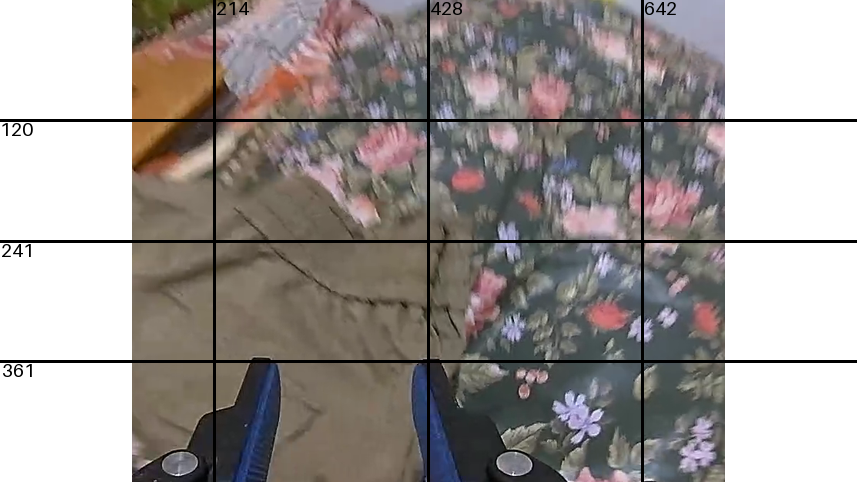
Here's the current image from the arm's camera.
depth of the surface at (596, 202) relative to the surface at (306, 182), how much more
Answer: Approximately 73 mm
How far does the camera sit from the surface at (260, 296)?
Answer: Approximately 243 mm
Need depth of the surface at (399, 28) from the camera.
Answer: Approximately 607 mm
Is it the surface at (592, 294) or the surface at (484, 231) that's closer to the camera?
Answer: The surface at (592, 294)
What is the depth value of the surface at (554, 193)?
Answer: Approximately 375 mm
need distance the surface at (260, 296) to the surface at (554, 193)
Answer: Approximately 243 mm
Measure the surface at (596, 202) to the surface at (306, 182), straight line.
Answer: Approximately 230 mm
